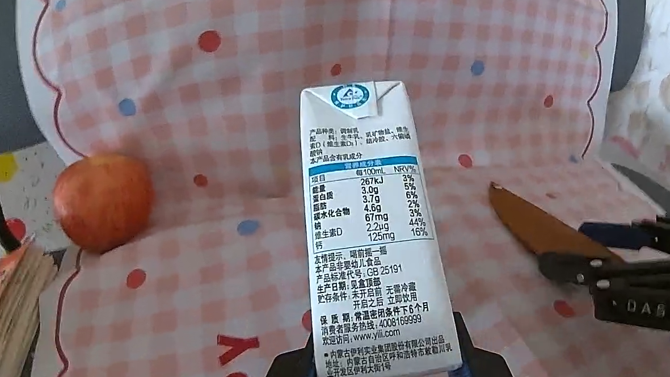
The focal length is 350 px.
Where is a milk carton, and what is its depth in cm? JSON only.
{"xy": [375, 226], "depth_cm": 9.7}
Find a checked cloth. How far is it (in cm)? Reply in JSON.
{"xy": [202, 89], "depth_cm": 19.9}
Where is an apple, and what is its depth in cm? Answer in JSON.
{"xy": [102, 202], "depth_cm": 17.5}
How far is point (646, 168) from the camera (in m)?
0.55
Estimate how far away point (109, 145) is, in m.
0.20
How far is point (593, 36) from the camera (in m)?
0.30
